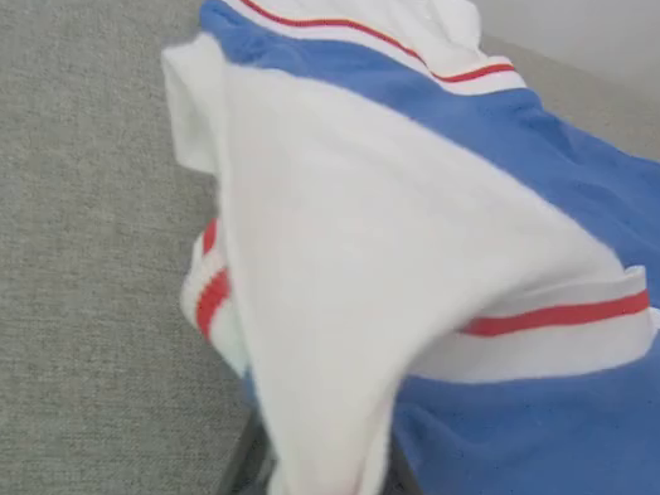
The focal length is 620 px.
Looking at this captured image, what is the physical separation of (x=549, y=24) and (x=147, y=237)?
493 millimetres

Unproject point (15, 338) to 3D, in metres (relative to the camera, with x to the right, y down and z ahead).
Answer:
(-0.081, 0.023, 0.159)

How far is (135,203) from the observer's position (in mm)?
199

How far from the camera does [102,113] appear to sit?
0.217 m

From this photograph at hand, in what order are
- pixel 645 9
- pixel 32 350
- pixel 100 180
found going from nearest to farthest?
pixel 32 350
pixel 100 180
pixel 645 9

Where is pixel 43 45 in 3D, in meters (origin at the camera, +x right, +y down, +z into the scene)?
(-0.101, -0.070, 0.227)

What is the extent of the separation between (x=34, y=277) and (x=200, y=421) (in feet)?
0.197

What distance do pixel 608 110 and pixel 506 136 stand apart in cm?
15.4

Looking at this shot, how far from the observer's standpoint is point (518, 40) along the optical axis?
0.583 m

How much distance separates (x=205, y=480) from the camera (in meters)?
0.159

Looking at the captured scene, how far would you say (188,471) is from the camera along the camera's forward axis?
0.520ft

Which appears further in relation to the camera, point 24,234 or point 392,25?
point 392,25

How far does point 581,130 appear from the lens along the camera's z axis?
0.345m

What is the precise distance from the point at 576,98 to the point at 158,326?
33.1cm

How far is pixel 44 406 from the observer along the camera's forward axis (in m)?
0.153

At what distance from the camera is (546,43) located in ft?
1.929

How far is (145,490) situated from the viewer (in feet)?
0.499

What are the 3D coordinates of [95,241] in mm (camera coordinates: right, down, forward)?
(-69, -2, 185)

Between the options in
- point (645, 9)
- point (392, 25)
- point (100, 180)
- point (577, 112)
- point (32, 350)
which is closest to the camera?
point (32, 350)

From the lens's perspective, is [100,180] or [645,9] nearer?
[100,180]

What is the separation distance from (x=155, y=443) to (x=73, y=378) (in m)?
0.027

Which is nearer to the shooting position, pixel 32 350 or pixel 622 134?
pixel 32 350

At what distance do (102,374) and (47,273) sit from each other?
1.31 inches
